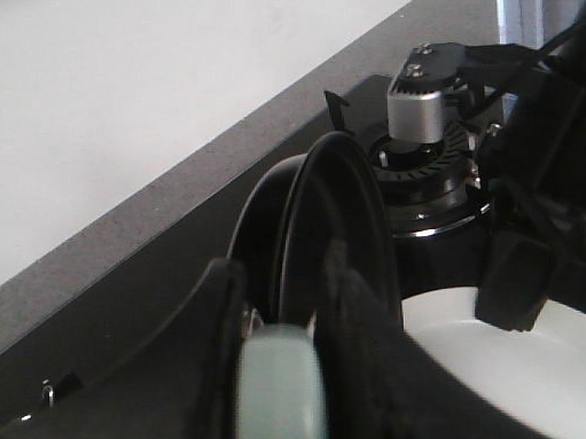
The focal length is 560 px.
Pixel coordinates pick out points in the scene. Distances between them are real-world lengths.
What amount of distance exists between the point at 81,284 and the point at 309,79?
0.406 m

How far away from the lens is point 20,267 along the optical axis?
59.0 centimetres

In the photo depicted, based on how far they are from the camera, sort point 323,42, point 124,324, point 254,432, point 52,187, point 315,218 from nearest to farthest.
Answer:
point 254,432 → point 315,218 → point 124,324 → point 52,187 → point 323,42

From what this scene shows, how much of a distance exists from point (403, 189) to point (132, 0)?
33.8 cm

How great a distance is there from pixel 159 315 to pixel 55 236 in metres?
0.193

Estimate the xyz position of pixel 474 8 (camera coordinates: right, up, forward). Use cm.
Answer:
(27.0, 31.4, 82.1)

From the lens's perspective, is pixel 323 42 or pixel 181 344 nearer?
pixel 181 344

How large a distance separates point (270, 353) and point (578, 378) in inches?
11.13

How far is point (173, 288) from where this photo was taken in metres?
0.509

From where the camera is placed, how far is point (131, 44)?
0.582m

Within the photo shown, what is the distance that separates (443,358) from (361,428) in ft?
0.900

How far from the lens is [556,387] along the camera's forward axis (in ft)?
1.049

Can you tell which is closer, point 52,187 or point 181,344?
point 181,344

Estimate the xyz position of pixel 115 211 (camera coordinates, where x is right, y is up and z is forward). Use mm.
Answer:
(-202, 9, 640)

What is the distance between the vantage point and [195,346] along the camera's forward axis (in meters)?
0.084

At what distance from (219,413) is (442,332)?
288 millimetres

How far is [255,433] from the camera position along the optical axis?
8.3 centimetres

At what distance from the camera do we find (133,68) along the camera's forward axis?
59.4cm

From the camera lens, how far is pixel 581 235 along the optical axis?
0.278 meters

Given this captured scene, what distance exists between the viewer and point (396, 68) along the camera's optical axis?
0.737 metres

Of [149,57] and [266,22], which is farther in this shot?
[266,22]

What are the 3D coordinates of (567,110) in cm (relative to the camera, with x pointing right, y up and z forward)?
(12.7, 5.0, 25.9)

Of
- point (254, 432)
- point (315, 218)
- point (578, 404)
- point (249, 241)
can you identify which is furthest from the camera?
point (578, 404)
